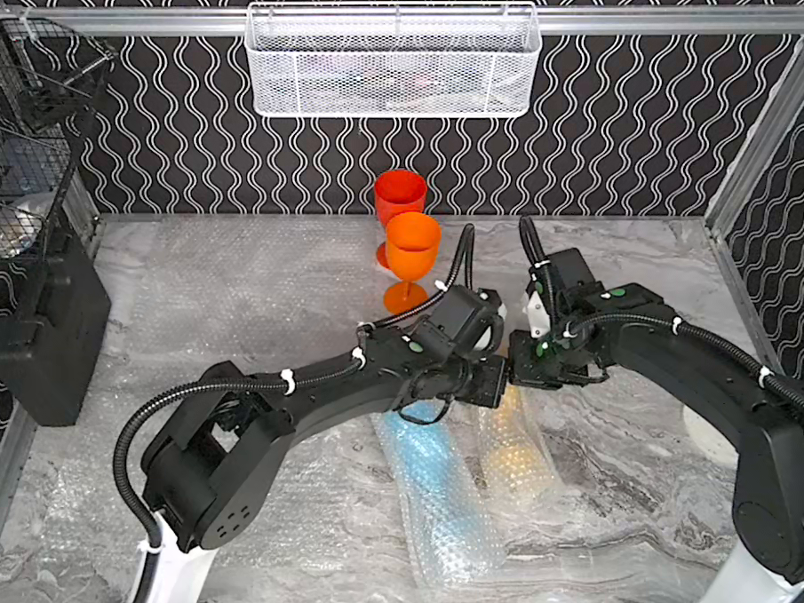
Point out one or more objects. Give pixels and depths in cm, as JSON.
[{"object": "orange plastic wine glass", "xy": [413, 238], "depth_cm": 102.7}, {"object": "bubble wrapped orange glass", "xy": [336, 525], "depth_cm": 87.8}, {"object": "red plastic wine glass", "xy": [398, 191], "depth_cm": 107.4}, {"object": "white wire mesh basket", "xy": [338, 59], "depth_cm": 61.0}, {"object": "black speaker box", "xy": [46, 353], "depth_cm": 83.0}]
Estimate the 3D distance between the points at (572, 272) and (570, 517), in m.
0.356
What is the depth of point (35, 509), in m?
0.888
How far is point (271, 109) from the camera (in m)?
0.935
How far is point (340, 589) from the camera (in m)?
0.830
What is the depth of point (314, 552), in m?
0.855
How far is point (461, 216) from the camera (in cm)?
126.2
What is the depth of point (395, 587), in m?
0.832
